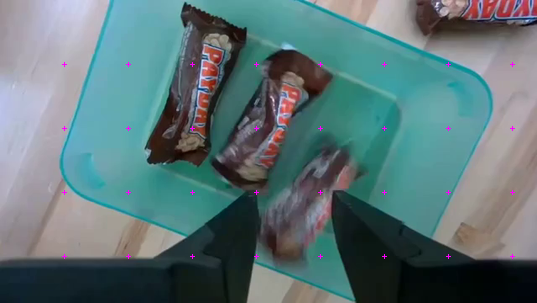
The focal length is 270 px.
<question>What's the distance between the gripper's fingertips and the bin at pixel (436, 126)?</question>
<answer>That's about 15.0 cm.</answer>
